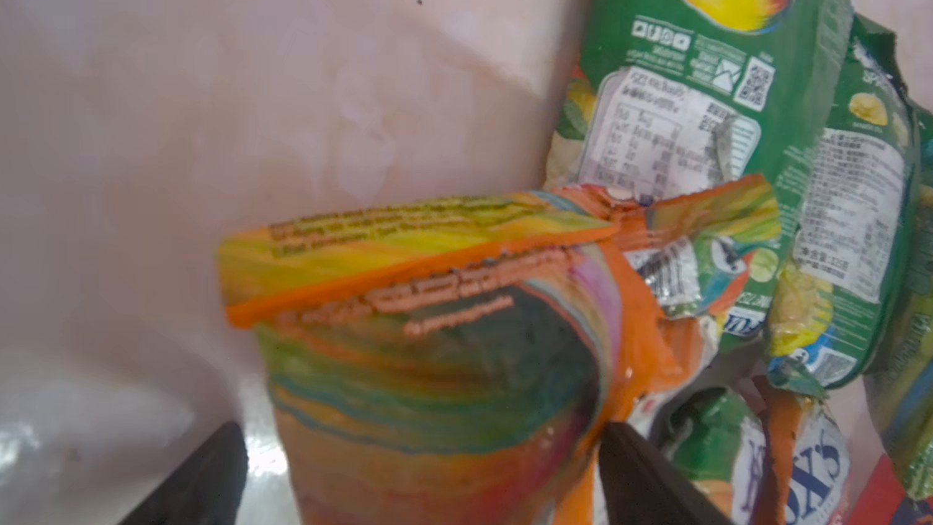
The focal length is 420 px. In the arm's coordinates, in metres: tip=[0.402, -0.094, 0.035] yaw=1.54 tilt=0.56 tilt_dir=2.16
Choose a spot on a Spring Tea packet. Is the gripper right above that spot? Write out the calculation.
Spring Tea packet: pixel (455, 324)
Where the gripper would land: (417, 449)
Offset right in the picture ≈ -0.006 m, after correcting for the viewing angle (in raw pixels, the point is right of the landing spot)
Offset up in the picture ≈ 0.039 m
Picture right, in the arm's axes = (cos(yaw), sin(yaw)) = (cos(1.54), sin(1.54)) = (0.031, 1.000)
Picture up, in the arm's axes = (-sin(yaw), cos(yaw)) = (-1.000, 0.031)
Move = offset right × picture right + offset up × picture up = -0.006 × (0.031, 1.000) + 0.039 × (-1.000, 0.031) = (-0.039, -0.005) m
New position = tip + move = (0.402, -0.094) + (-0.039, -0.005) = (0.363, -0.099) m
Length of the move = √((-0.039)² + (-0.005)²) = 0.039 m
Lined up (within 0.02 m)? 0.039 ≥ 0.02, so no
